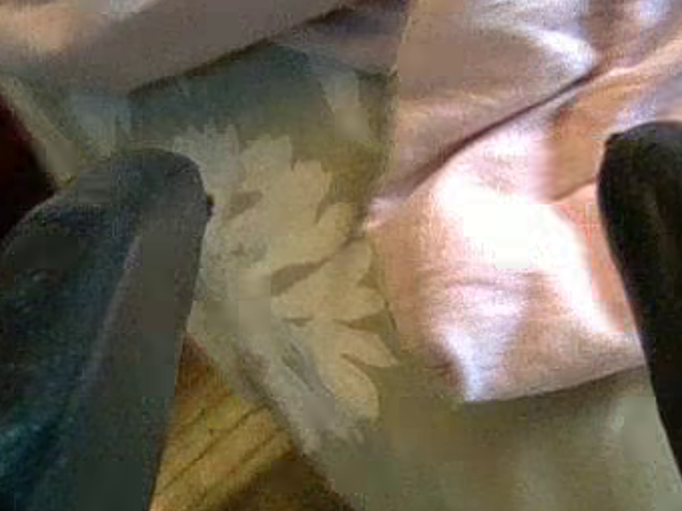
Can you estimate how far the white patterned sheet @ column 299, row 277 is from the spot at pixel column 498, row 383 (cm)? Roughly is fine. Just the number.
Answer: 7
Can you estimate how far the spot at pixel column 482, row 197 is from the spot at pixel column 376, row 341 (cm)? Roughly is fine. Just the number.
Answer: 5
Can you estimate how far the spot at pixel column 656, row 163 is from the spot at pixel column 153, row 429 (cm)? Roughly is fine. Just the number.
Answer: 6
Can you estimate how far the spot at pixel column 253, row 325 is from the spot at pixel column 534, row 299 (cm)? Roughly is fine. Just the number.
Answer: 10
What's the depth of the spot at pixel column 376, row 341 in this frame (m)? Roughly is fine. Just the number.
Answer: 0.20
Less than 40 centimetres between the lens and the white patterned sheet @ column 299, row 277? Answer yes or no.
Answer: yes
